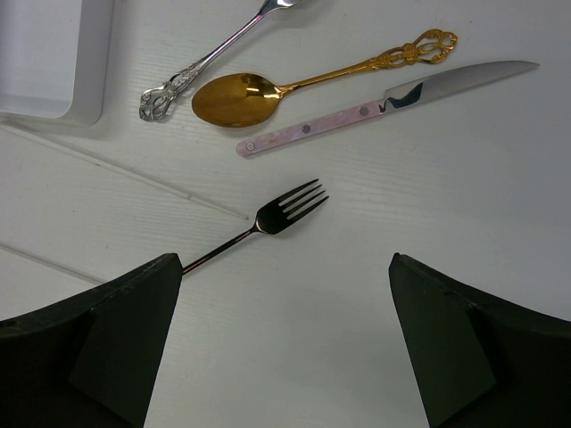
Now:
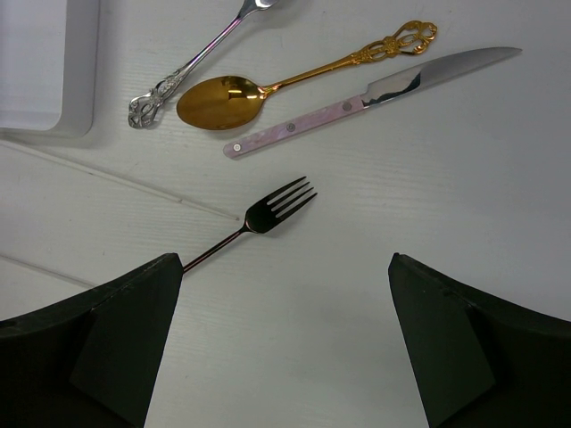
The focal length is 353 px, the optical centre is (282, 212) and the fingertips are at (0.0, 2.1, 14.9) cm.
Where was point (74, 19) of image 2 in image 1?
[90, 6]
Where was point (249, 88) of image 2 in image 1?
[266, 87]
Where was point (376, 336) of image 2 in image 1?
[375, 340]
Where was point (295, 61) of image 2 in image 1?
[314, 62]
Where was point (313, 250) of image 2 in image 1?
[322, 253]
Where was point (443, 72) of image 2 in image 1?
[460, 82]
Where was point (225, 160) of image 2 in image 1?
[237, 158]
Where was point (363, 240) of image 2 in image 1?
[371, 245]
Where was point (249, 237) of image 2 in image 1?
[258, 237]
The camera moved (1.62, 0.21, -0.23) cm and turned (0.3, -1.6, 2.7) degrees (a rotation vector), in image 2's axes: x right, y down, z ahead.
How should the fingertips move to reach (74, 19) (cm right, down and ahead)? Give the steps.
Same point in image 1: (90, 6)
Lens distortion: small
Without the rotation = (90, 6) rotated by (-0.3, 1.6, -2.7) degrees = (94, 20)
Parallax in x = 94 - 74 = 20 px
Pixels from centre = 94 - 282 = -188 px
Depth = (focal length · move right - pixels from centre · move ahead) / parallax = (353 · 1.62 - (-188) · (-0.23)) / 20 = (571.86 - 43.24) / 20 = 528.62 / 20 = 26.4 cm
Right of the camera ≈ -15.8 cm
Down from the camera ≈ -14.7 cm
Offset = (right, down, depth) - fingertips = (-15.8, -14.7, 26.4) - (0.0, 2.1, 14.9) = (-15.8, -16.8, 11.5) cm
Between the fingers? no
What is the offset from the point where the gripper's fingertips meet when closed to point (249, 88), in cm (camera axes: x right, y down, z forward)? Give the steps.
Same point in image 1: (266, 87)
Lens distortion: small
Without the rotation = (266, 87) rotated by (-0.3, 1.6, -2.7) degrees = (270, 90)
Parallax in x = 270 - 249 = 21 px
Pixels from centre = 270 - 282 = -12 px
Depth = (focal length · move right - pixels from centre · move ahead) / parallax = (353 · 1.62 - (-12) · (-0.23)) / 21 = (571.86 - 2.76) / 21 = 569.1 / 21 = 27.1 cm
Right of the camera = (x - centre x) · depth / focal length = (249 - 282) · 27.1 / 353 = -2.5 cm
Down from the camera = (y - centre y) · depth / focal length = (88 - 212) · 27.1 / 353 = -9.5 cm
Offset = (right, down, depth) - fingertips = (-2.5, -9.5, 27.1) - (0.0, 2.1, 14.9) = (-2.5, -11.6, 12.2) cm
Between the fingers? no
